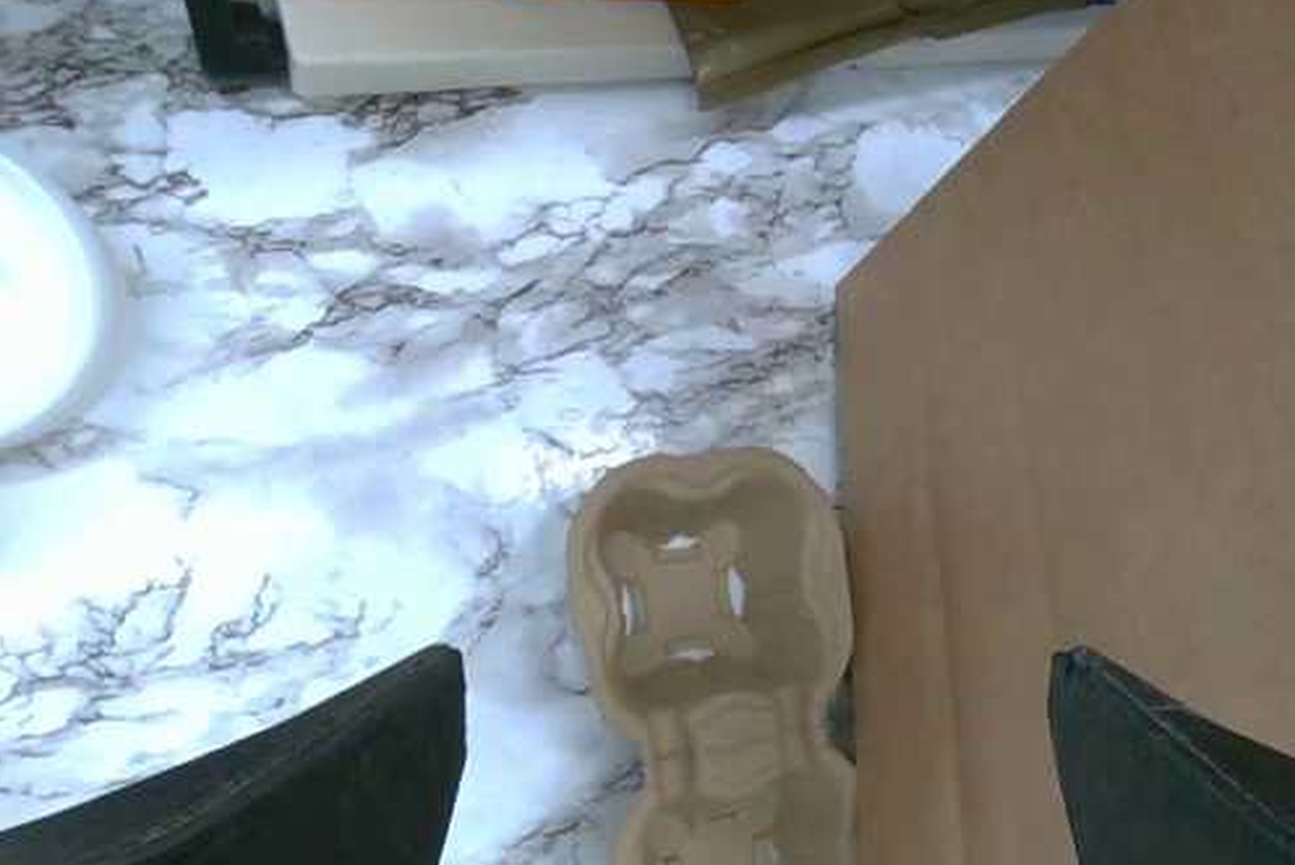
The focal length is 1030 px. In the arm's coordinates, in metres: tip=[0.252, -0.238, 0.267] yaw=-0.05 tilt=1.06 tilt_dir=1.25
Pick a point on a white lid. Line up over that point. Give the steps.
White lid: at (37, 275)
Where the gripper would land: (493, 674)
Gap right in the picture ≈ -0.137 m
Gap up in the picture ≈ 0.111 m
Picture right, in the arm's axes = (cos(yaw), sin(yaw)) = (cos(-0.05), sin(-0.05)) = (0.999, -0.050)
Picture up, in the arm's axes = (-sin(yaw), cos(yaw)) = (0.050, 0.999)
Move = gap right × picture right + gap up × picture up = -0.137 × (0.999, -0.050) + 0.111 × (0.050, 0.999) = (-0.131, 0.118) m
New position = tip + move = (0.252, -0.238) + (-0.131, 0.118) = (0.121, -0.120) m
Length of the move = √((-0.131)² + 0.118²) = 0.176 m
Lined up before the move (within 0.02 m)? 0.176 ≥ 0.02, so no
